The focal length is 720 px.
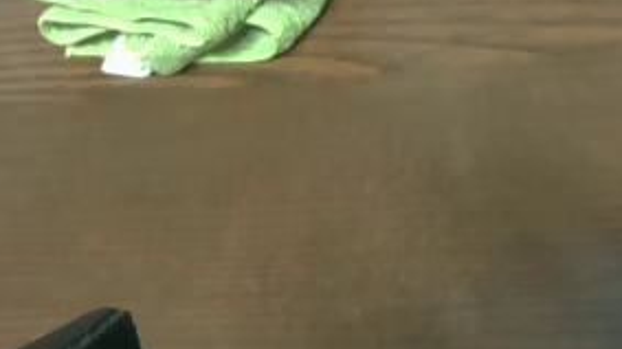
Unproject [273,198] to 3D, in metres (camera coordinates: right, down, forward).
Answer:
(-0.013, 0.009, 0.286)

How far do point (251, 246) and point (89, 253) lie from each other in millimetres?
62

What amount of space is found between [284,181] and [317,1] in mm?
99

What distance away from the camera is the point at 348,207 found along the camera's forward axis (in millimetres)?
275

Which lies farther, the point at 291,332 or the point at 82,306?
the point at 82,306

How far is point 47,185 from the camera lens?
320mm

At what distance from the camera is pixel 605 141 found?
26.1 centimetres

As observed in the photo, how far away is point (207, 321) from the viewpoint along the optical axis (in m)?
0.26

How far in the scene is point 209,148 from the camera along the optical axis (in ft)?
1.02

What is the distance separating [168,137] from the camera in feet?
1.05

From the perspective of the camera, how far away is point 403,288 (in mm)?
248

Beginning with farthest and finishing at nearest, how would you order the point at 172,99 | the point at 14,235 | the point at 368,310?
1. the point at 172,99
2. the point at 14,235
3. the point at 368,310

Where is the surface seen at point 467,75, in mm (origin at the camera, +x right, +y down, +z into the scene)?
(67, -42, 301)

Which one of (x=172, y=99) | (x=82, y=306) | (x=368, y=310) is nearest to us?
(x=368, y=310)

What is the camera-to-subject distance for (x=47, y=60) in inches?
14.67

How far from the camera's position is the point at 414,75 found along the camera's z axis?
308mm

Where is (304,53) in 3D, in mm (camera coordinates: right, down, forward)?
(-2, -56, 334)

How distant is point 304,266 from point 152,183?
8.0cm

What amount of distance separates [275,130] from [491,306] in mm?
121

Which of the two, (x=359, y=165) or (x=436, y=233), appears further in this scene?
(x=359, y=165)

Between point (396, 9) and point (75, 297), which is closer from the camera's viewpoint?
point (75, 297)

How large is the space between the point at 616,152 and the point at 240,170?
0.15m

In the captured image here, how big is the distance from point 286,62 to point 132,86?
71mm
